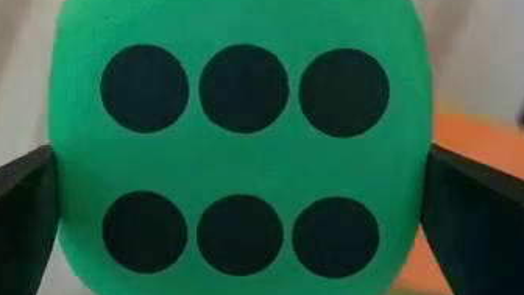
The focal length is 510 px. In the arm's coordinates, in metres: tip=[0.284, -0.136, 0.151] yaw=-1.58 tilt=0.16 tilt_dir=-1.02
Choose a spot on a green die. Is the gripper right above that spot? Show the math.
Green die: pixel (237, 149)
Where the gripper would land: (241, 162)
Error right in the picture ≈ -0.003 m
Error up in the picture ≈ 0.008 m
Picture right, in the arm's axes = (cos(yaw), sin(yaw)) = (cos(-1.58), sin(-1.58)) = (-0.009, -1.000)
Picture up, in the arm's axes = (-sin(yaw), cos(yaw)) = (1.000, -0.009)
Move = error right × picture right + error up × picture up = -0.003 × (-0.009, -1.000) + 0.008 × (1.000, -0.009) = (0.008, 0.003) m
Goal = tip + move = (0.284, -0.136) + (0.008, 0.003) = (0.292, -0.133) m
Length of the move = √(0.008² + 0.003²) = 0.009 m
Lined up (within 0.02 m)? 0.009 < 0.02, so yes
